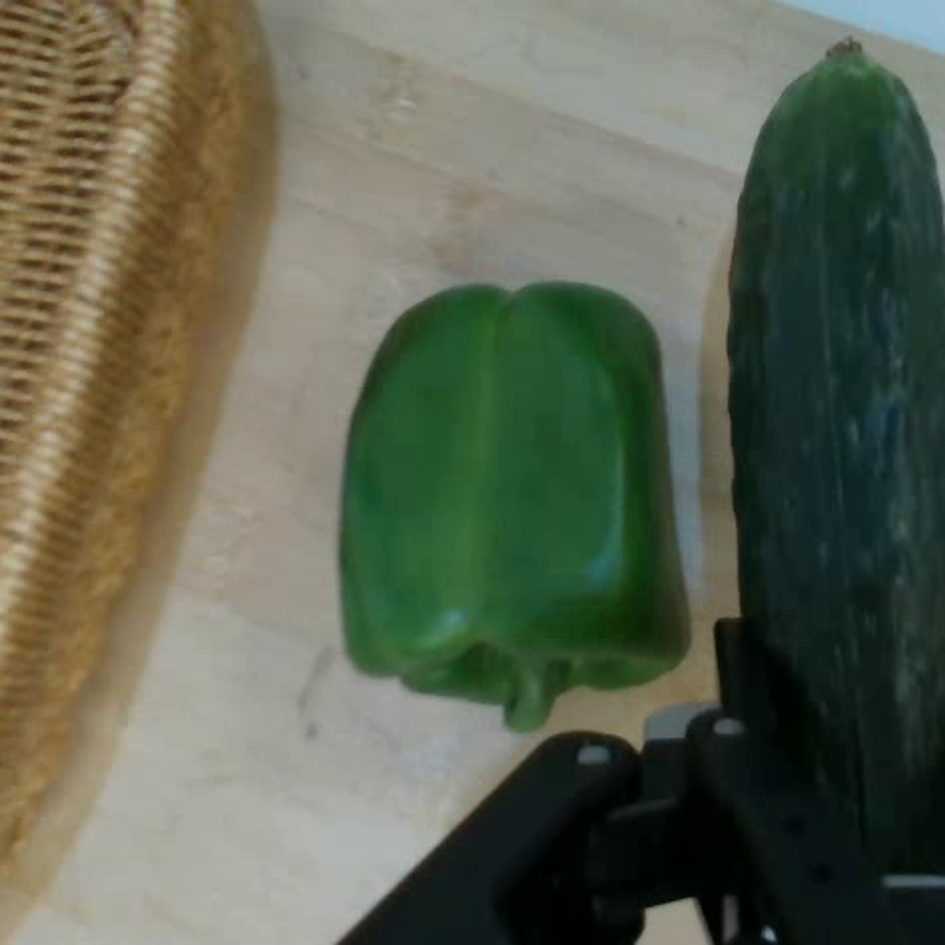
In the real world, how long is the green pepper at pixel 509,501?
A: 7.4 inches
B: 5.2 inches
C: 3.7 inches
C

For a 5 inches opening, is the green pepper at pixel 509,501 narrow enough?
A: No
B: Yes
B

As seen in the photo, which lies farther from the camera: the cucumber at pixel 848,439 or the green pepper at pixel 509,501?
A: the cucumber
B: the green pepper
B

